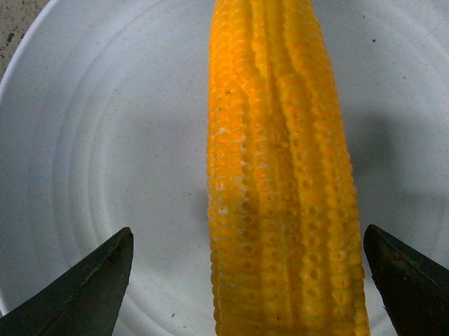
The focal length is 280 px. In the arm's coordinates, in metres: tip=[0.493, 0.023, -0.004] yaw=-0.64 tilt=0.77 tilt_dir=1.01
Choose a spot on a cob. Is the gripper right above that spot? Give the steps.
Cob: at (280, 189)
Spot straight below the gripper: (246, 233)
Error right in the picture ≈ 0.009 m
Error up in the picture ≈ 0.012 m
Picture right, in the arm's axes = (cos(yaw), sin(yaw)) = (cos(-0.64), sin(-0.64)) = (0.802, -0.597)
Picture up, in the arm's axes = (-sin(yaw), cos(yaw)) = (0.597, 0.802)
Move = error right × picture right + error up × picture up = 0.009 × (0.802, -0.597) + 0.012 × (0.597, 0.802) = (0.014, 0.004) m
New position = tip + move = (0.493, 0.023) + (0.014, 0.004) = (0.507, 0.027) m
Length of the move = √(0.014² + 0.004²) = 0.015 m
Lined up (within 0.02 m)? 0.015 < 0.02, so yes
